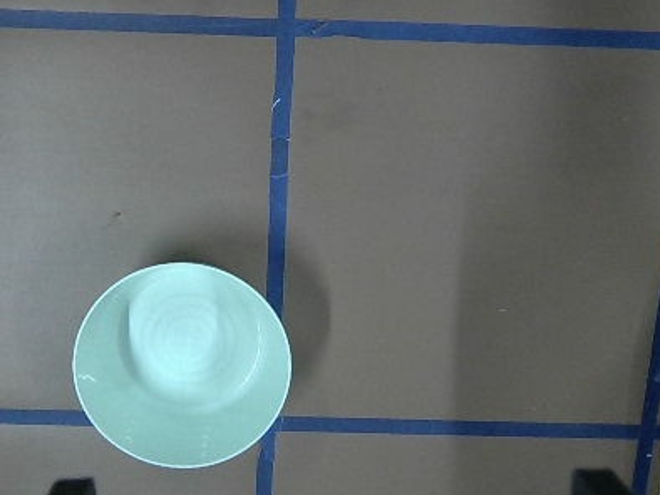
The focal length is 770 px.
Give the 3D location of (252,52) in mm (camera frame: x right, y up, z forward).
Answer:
(-43, 108, 423)

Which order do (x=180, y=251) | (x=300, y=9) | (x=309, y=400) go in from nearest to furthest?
(x=300, y=9) < (x=180, y=251) < (x=309, y=400)

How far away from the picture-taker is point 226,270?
1.485ft

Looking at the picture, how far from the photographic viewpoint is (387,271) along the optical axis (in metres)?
0.46

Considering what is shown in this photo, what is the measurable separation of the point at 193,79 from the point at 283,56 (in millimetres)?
52

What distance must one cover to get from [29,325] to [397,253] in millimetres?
222

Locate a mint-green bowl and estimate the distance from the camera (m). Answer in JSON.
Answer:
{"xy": [180, 363], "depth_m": 0.463}

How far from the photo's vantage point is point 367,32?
16.74 inches

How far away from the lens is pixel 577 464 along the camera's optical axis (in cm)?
50.2

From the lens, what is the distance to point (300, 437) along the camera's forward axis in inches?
18.99

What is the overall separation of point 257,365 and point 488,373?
0.461ft

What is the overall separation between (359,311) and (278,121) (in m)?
0.12

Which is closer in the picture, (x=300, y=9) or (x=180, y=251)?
(x=300, y=9)

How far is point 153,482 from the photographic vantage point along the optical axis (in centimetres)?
48.2

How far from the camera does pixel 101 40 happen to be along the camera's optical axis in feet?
1.36

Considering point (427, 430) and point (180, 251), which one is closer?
point (180, 251)

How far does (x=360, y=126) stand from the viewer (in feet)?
1.44

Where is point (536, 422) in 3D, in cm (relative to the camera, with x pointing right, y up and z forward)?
(12.7, -10.7, 49.2)
